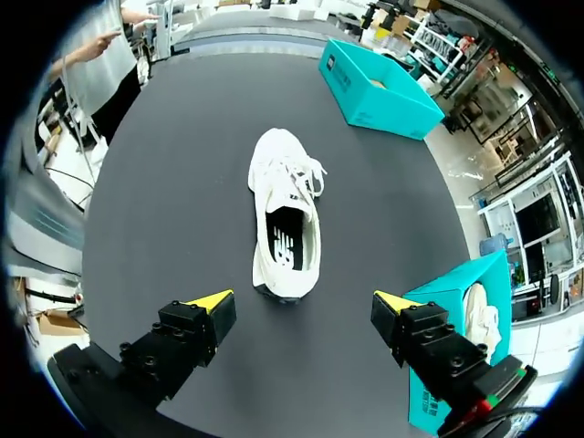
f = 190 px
What depth does the camera see the surface at (384, 268) at in cm? Digits only. 33.2
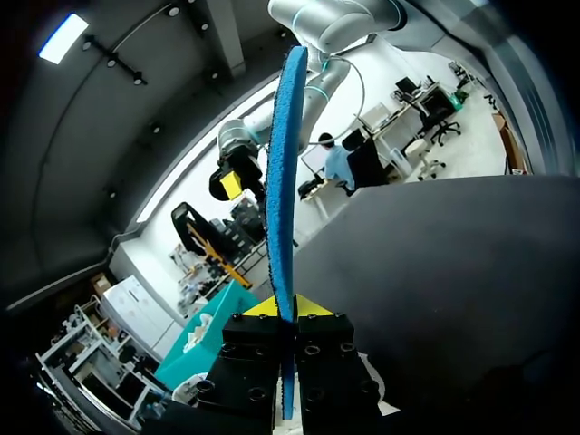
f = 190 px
What depth does the camera see the surface at (319, 192) at in cm? Digits only. 269.5
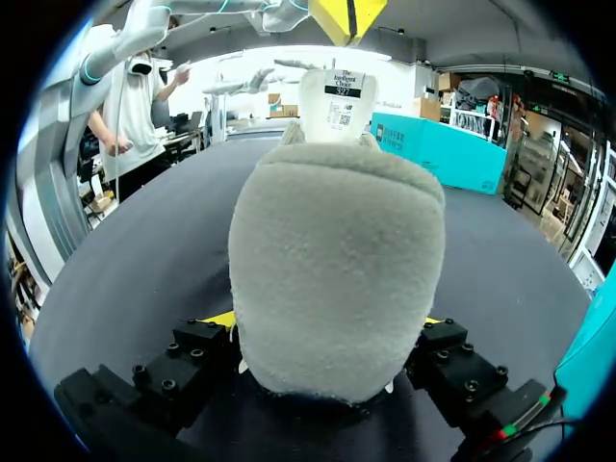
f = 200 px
What depth does the camera see the surface at (413, 95) at in cm? Digits only. 338.1
